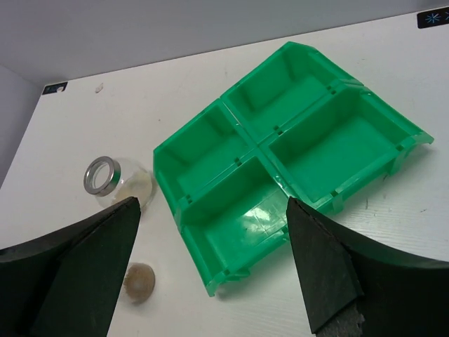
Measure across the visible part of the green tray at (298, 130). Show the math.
True span: about 33.8 cm
Opposite edges: (176, 222), (367, 89)
Apparent span = sqrt((367 - 176)^2 + (222 - 89)^2) = 233 px
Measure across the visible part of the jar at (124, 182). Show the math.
True span: about 12.0 cm
Opposite edges: (83, 181), (152, 183)
Apparent span = sqrt((152 - 83)^2 + (183 - 181)^2) = 69 px
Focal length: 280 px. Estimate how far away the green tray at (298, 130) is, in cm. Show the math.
Distance = focal length * true span / apparent span = 280 * 33.8 / 233 = 40.6 cm
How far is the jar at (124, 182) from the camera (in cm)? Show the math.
Distance = focal length * true span / apparent span = 280 * 12.0 / 69 = 48.7 cm
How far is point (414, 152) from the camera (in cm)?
37.4
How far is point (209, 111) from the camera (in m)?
0.450
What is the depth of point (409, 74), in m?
0.416
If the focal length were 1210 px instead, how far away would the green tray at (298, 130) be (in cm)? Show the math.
Distance = focal length * true span / apparent span = 1210 * 33.8 / 233 = 175.5 cm
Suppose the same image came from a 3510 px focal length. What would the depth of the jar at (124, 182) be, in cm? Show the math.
Distance = focal length * true span / apparent span = 3510 * 12.0 / 69 = 610.4 cm
